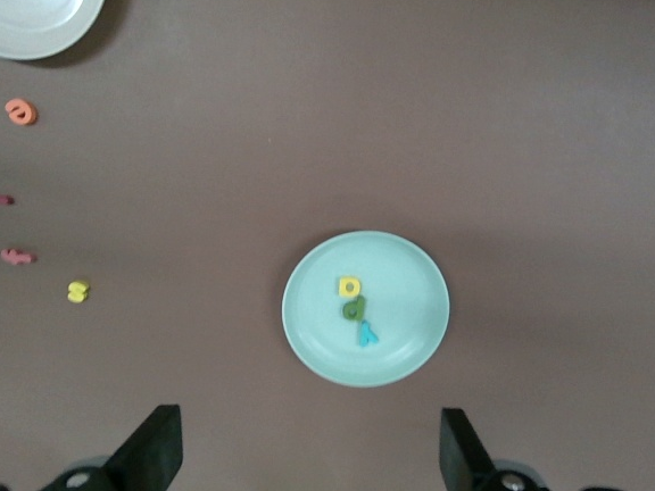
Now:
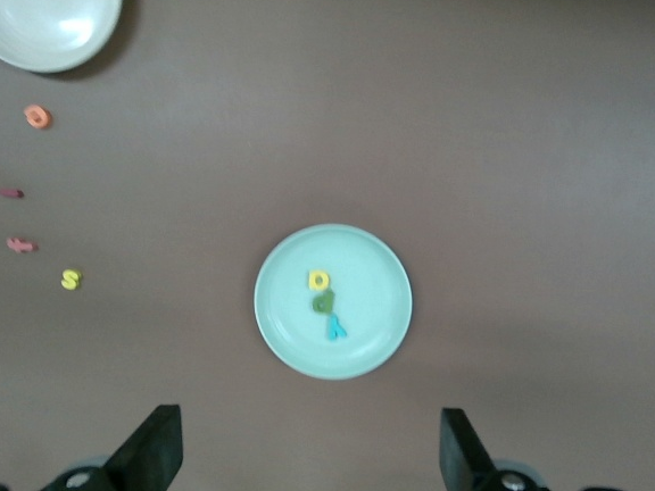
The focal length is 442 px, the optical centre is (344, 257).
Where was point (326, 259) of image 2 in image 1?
[358, 265]
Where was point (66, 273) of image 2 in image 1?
[72, 285]
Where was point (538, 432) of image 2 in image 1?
[570, 428]
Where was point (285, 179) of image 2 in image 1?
[311, 178]
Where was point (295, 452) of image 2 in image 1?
[325, 455]
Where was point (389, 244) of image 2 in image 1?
[425, 247]
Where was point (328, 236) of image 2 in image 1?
[359, 241]
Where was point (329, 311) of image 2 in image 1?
[360, 318]
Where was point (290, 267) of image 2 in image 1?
[318, 274]
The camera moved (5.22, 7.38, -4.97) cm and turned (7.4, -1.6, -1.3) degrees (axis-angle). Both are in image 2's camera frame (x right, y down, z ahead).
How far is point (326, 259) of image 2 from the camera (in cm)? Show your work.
Match in image 1: (358, 265)
Lens distortion: small
Corrected for the turn = (358, 265) rotated by (-7.4, 1.6, 1.3) degrees = (370, 323)
Parallax in y = 323 - 259 = 64 px
Pixels from centre = 323 - 257 = 66 px
Depth = (focal length * move down - pixels from centre * move ahead) / parallax = (442 * 7.38 - 66 * (-4.97)) / 64 = (3261.96 - (-328.02)) / 64 = 3589.98 / 64 = 56.1 cm
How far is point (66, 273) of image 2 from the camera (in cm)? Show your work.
Match in image 1: (72, 285)
Lens distortion: small
Corrected for the turn = (72, 285) rotated by (-7.4, 1.6, 1.3) degrees = (83, 336)
Parallax in y = 336 - 273 = 63 px
Pixels from centre = 336 - 257 = 79 px
Depth = (focal length * move down - pixels from centre * move ahead) / parallax = (442 * 7.38 - 79 * (-4.97)) / 63 = (3261.96 - (-392.63)) / 63 = 3654.59 / 63 = 58.0 cm
